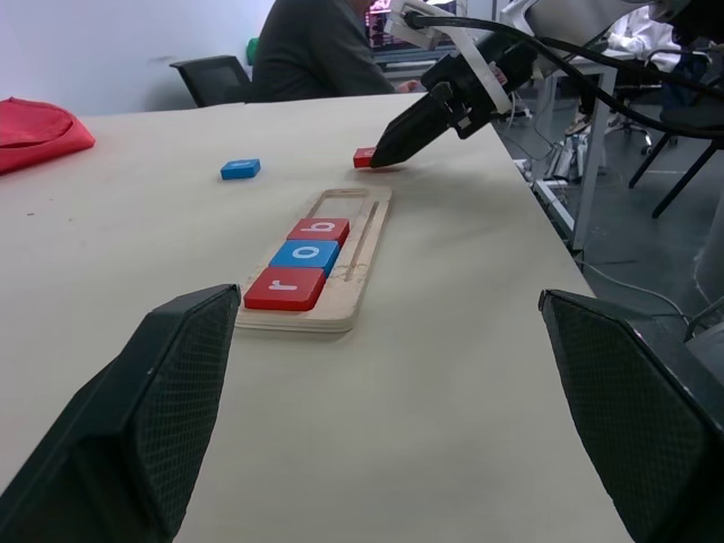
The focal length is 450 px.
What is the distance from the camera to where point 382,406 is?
153 mm

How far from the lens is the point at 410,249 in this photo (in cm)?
25.6

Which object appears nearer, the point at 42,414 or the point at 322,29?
the point at 42,414

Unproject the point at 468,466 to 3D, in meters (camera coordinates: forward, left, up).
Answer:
(0.129, -0.031, -0.056)

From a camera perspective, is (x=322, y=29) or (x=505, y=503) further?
(x=322, y=29)

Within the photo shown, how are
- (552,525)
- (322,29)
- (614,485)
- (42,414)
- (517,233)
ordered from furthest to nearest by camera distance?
(322,29), (517,233), (42,414), (552,525), (614,485)

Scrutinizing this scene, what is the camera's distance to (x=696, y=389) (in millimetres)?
60

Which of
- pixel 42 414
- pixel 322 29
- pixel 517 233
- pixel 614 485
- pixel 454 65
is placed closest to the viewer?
pixel 614 485

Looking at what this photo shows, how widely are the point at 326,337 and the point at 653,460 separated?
14.0 cm

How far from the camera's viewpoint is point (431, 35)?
0.944 ft

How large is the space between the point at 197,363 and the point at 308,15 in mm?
1039

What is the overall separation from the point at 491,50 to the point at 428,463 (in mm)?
279

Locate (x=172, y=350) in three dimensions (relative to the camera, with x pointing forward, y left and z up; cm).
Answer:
(6.7, 2.9, -1.1)

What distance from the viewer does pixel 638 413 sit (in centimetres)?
6.7

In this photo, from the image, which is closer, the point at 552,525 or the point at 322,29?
the point at 552,525

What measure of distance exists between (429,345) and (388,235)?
10.8 centimetres

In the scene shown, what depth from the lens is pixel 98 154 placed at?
528 millimetres

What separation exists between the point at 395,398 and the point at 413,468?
0.030m

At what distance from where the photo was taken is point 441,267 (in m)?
0.236

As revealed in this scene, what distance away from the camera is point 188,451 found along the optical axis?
0.072 metres

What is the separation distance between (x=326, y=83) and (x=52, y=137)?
2.040 feet

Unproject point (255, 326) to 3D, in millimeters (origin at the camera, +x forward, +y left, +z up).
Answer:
(201, 48, -23)

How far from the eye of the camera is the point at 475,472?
0.127m
